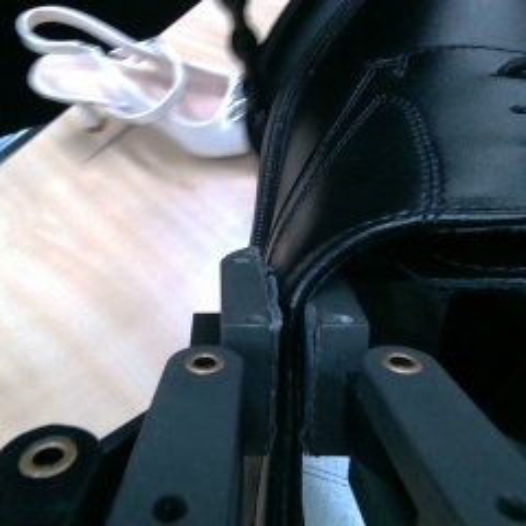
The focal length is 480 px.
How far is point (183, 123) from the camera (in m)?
0.360
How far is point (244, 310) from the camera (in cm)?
8.4
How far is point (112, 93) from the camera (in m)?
0.370
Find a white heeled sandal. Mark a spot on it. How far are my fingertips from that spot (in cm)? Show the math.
Where the fingertips would meet: pixel (273, 290), depth ≈ 11.2 cm
White heeled sandal: pixel (169, 93), depth ≈ 34.6 cm
Ahead = object depth - fingertip depth = 34.6 - 11.2 = 23.4 cm
Right of the fingertips ≈ -5.7 cm
Down from the fingertips ≈ -13.0 cm
Straight-line distance = sqrt(ahead^2 + right^2 + down^2) = sqrt(23.4^2 + (-5.7)^2 + (-13.0)^2) = 27.4 cm
